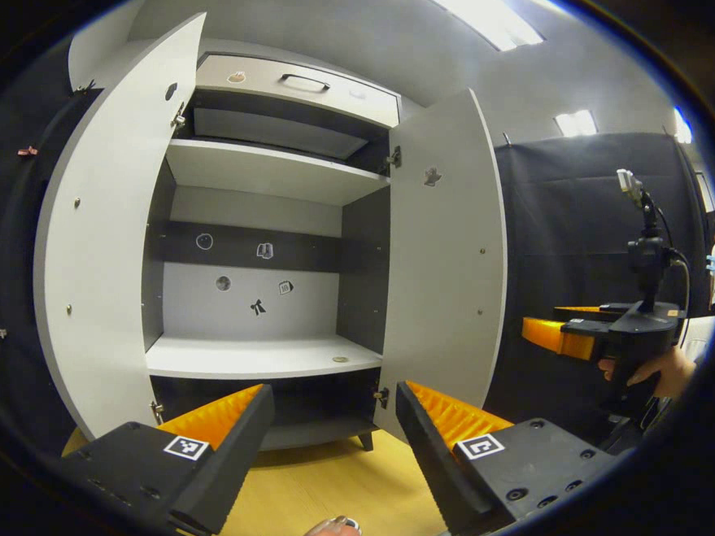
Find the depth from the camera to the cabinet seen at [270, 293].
The cabinet seen at [270, 293] sits about 69.4 centimetres away.

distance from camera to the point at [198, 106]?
I'd estimate 39.9 centimetres.

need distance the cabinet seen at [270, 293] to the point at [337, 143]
About 51.9 centimetres, straight-line.

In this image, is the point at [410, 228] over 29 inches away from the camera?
No

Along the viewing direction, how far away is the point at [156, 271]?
Close to 46.5 centimetres.

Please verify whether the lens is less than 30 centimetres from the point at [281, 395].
No

